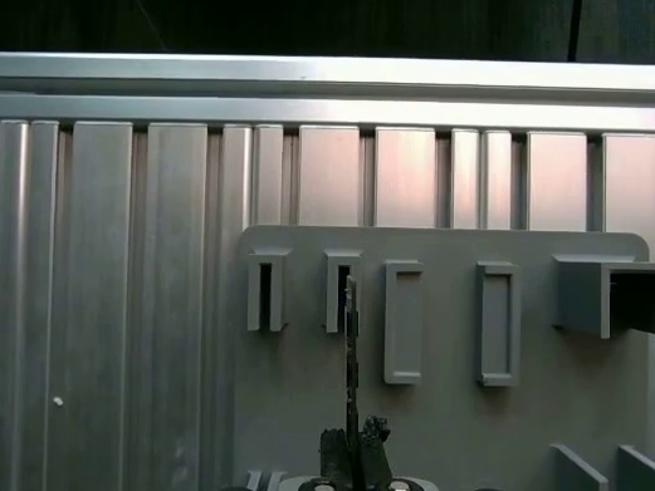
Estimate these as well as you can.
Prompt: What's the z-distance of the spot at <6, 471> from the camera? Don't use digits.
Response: twenty-five centimetres

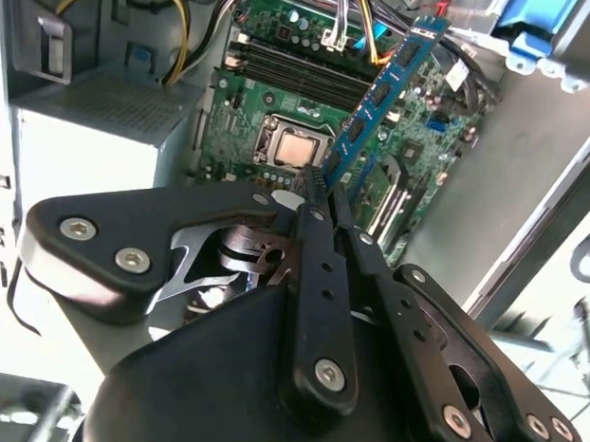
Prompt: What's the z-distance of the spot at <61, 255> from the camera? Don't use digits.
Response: seven centimetres

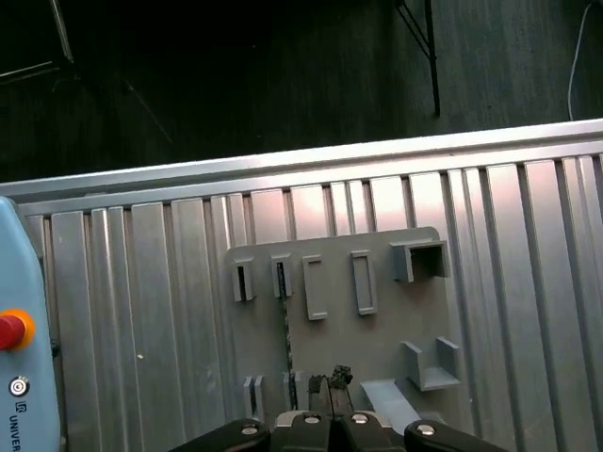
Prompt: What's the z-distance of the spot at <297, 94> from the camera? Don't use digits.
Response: one hundred twenty-two centimetres

